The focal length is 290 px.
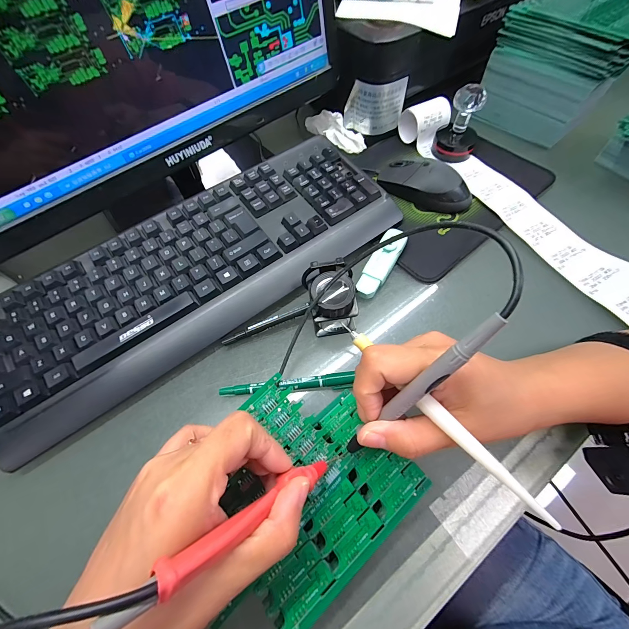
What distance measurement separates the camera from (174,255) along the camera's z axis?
29.3cm

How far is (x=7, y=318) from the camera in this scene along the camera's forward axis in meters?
0.267

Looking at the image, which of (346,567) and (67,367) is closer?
(346,567)

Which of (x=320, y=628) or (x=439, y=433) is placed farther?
(x=320, y=628)

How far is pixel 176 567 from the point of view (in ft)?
0.359

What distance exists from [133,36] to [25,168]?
1.268ft

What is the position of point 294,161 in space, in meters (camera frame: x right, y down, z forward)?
(-0.024, -0.184, 0.350)

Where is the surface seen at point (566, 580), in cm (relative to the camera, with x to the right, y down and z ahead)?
(28.4, 30.0, 32.7)

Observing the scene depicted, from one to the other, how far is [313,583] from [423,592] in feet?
0.257

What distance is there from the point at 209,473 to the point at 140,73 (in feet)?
1.989

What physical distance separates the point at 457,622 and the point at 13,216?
61.4 centimetres

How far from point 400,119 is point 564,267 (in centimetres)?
27.9

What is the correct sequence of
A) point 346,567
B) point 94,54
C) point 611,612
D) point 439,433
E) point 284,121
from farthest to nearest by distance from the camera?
1. point 284,121
2. point 611,612
3. point 94,54
4. point 346,567
5. point 439,433

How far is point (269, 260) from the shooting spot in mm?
297

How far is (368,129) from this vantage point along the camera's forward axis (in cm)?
40.4

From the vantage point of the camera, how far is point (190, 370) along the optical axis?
27.6cm

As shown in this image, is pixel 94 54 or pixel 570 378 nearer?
pixel 570 378

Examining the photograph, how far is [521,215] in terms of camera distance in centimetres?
33.7

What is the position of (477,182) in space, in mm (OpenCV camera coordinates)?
(206, -167, 366)

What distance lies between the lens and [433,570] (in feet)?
0.661

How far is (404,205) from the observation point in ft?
1.190

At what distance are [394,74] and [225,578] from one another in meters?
0.487

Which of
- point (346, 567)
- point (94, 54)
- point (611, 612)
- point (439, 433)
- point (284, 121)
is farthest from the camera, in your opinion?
point (284, 121)
